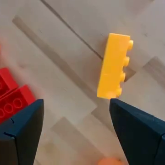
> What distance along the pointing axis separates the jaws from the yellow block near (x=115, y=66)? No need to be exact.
2 in
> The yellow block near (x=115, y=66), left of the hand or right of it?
right
